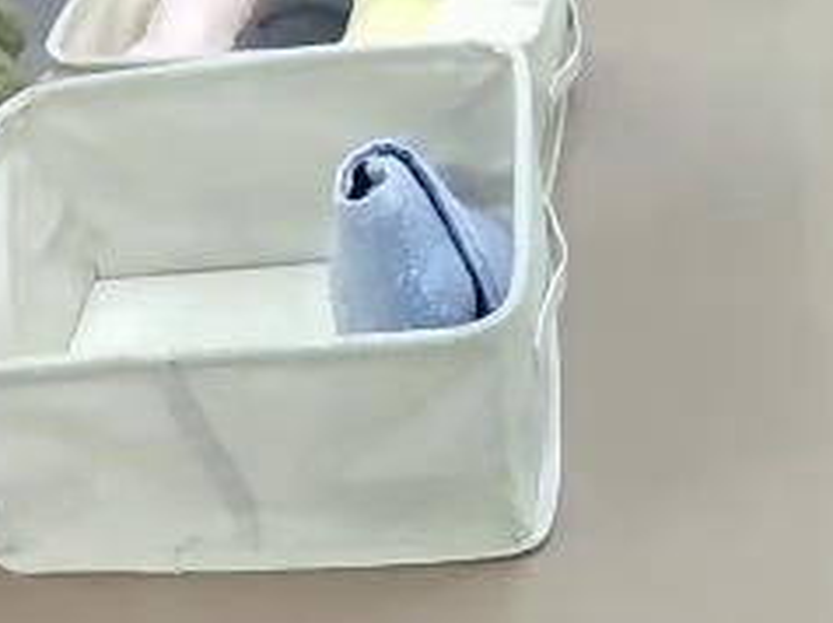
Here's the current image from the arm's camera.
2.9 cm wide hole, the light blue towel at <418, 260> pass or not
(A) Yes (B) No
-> (B)
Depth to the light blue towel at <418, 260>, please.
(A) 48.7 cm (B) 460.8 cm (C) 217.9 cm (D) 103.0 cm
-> (A)
